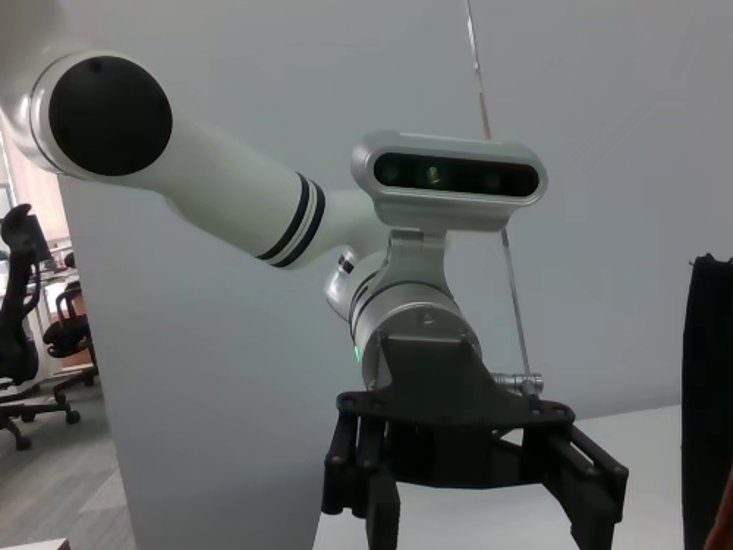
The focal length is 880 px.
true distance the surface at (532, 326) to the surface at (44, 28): 52 cm
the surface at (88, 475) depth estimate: 267 cm
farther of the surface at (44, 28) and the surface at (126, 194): The surface at (126, 194)
